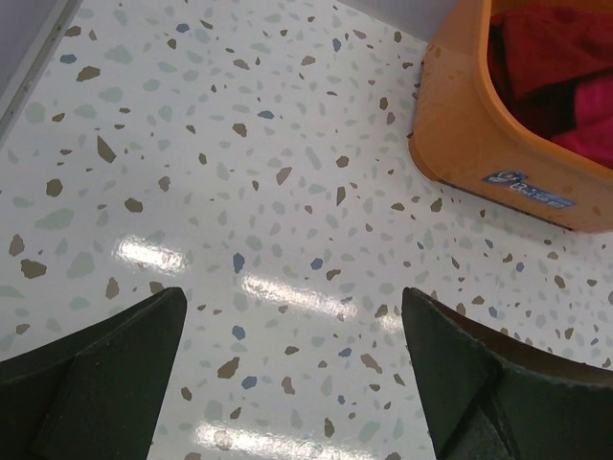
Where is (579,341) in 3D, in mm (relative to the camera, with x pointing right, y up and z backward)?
(371, -151, -513)

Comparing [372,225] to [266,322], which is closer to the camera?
[266,322]

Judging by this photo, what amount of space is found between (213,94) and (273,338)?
29.0 centimetres

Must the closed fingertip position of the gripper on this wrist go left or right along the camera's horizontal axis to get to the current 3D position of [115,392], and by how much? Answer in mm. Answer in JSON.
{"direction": "left", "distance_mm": 42}

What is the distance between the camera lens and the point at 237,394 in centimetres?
37.4

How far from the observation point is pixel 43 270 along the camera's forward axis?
350mm

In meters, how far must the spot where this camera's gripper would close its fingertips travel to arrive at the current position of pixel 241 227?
0.277

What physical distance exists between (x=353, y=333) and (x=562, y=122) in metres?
0.321

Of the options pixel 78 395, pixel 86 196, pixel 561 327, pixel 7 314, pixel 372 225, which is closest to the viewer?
pixel 78 395

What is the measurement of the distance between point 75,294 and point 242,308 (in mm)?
160

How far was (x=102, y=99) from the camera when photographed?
402mm

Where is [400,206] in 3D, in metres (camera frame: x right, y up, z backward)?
(0.113, 0.034, -0.479)

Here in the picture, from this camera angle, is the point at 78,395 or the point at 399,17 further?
the point at 399,17

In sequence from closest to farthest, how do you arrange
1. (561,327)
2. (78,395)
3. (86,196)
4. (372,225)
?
(78,395) → (86,196) → (372,225) → (561,327)

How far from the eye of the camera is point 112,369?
0.303 feet

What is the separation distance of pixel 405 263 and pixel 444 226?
80mm

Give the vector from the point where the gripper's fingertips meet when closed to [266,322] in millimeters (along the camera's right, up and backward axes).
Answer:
(-41, -71, -250)

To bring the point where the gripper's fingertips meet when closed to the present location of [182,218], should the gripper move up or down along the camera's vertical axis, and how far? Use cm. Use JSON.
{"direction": "up", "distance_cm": 4.1}

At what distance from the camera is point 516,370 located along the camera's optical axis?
70 millimetres

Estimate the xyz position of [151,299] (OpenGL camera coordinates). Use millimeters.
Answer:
(-55, -23, -126)

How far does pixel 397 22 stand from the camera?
0.547 m

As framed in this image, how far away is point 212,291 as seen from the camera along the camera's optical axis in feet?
1.278

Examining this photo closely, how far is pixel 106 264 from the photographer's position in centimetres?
36.7

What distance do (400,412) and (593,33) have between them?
47.6 cm

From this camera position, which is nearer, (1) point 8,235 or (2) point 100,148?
(1) point 8,235

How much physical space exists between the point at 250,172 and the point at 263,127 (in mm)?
61

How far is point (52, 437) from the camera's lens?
0.071 meters
